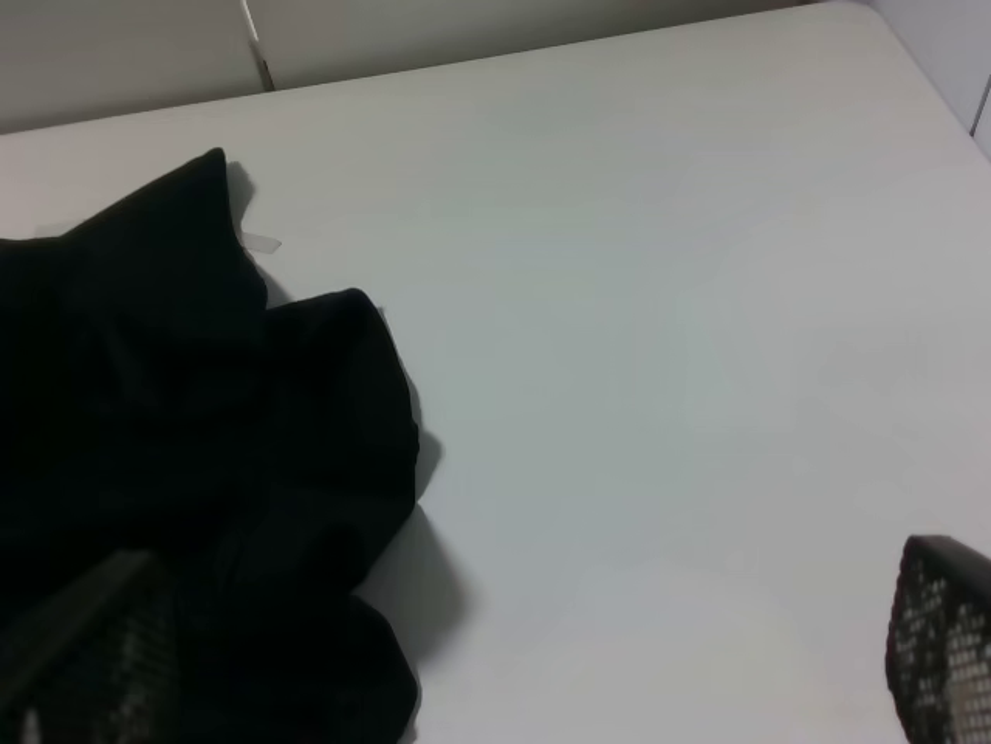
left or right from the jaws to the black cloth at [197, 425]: left
